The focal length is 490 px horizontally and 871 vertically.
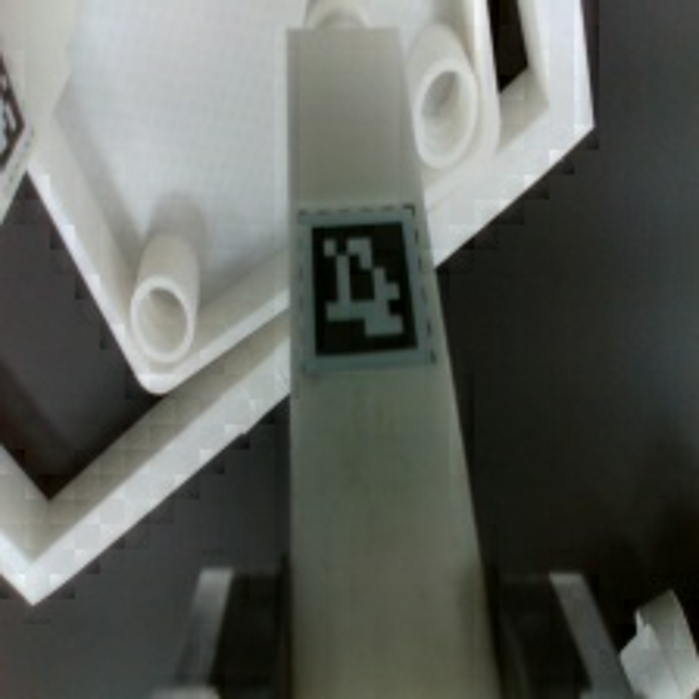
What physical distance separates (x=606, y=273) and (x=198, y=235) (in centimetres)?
26.6

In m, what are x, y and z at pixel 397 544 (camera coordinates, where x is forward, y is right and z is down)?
(0.085, 0.007, 0.019)

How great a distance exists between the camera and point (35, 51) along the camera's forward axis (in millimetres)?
197

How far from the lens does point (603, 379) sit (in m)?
0.371

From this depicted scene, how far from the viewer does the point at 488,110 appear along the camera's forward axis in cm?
24.7

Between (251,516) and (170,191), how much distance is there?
0.539ft

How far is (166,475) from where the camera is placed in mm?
314

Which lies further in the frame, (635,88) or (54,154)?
(635,88)

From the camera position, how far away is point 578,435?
39.0 cm

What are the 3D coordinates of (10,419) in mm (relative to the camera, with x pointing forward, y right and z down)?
(321, -223, 28)

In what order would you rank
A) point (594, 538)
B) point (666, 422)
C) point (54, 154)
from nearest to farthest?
point (54, 154)
point (666, 422)
point (594, 538)

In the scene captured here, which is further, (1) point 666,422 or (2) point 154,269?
(1) point 666,422

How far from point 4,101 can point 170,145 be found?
0.096m

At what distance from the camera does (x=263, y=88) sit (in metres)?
0.261

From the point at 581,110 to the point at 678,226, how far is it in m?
0.124

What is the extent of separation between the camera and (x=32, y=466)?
337 millimetres

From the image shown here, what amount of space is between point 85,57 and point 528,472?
344 millimetres

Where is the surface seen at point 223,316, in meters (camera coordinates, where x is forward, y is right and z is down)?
(0.290, -0.077, -0.009)

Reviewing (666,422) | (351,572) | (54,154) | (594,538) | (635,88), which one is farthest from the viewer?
(594,538)

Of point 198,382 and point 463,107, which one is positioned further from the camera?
point 198,382

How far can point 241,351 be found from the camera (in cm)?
29.9

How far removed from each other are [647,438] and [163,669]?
426mm

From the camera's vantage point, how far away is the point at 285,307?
0.941 feet
